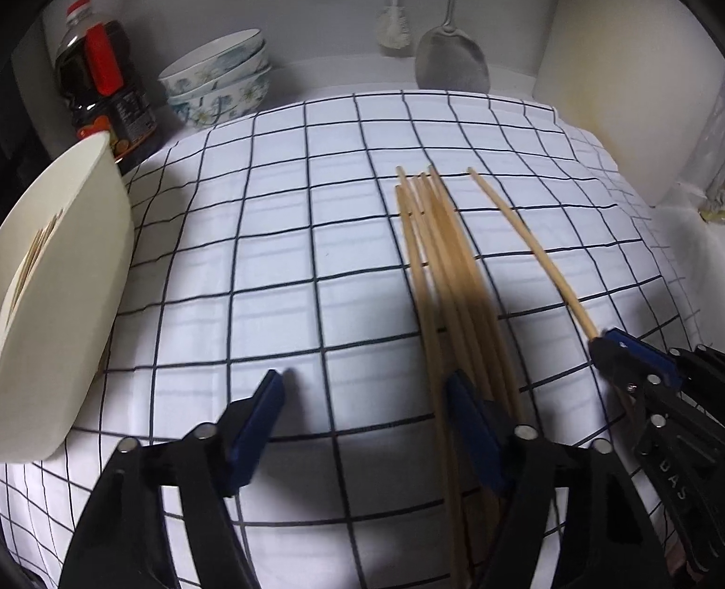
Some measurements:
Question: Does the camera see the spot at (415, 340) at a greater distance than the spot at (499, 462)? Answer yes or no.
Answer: yes

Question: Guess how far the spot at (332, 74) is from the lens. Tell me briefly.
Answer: Estimated at 29.7 cm.

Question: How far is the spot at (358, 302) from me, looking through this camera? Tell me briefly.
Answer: Somewhere near 14.5 cm.

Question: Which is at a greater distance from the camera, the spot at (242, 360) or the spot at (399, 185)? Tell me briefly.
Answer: The spot at (399, 185), I'd say.

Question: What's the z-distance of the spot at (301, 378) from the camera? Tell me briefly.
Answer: 12.5 cm from the camera.

